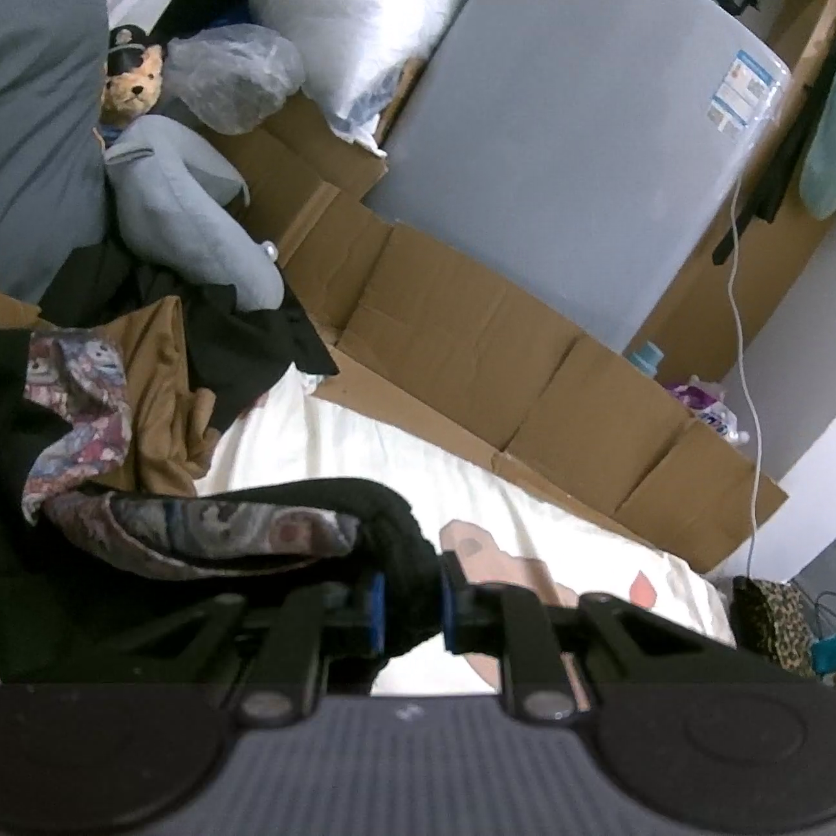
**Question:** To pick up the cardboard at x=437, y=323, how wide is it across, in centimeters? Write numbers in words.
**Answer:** Twenty-nine centimetres

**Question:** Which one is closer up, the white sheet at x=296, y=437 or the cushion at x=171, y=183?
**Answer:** The cushion

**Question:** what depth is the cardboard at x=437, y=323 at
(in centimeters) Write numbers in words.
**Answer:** Sixty-six centimetres

